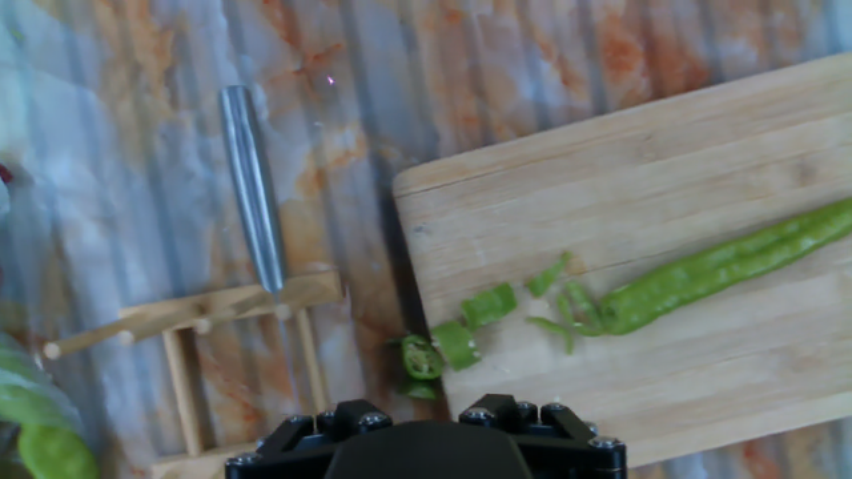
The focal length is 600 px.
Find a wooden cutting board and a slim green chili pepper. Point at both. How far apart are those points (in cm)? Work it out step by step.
Wooden cutting board: at (643, 184), depth ≈ 40.3 cm
Slim green chili pepper: at (750, 257), depth ≈ 38.4 cm
Difference in the image plane ≈ 7.8 cm
Depth difference = 40.3 − 38.4 = 1.9 cm
Total distance = √(difference in the image plane² + depth difference²) = √(7.8² + 1.9²) = 8.0 cm
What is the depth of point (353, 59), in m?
0.425
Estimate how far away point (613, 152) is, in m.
0.403
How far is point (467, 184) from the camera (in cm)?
41.0
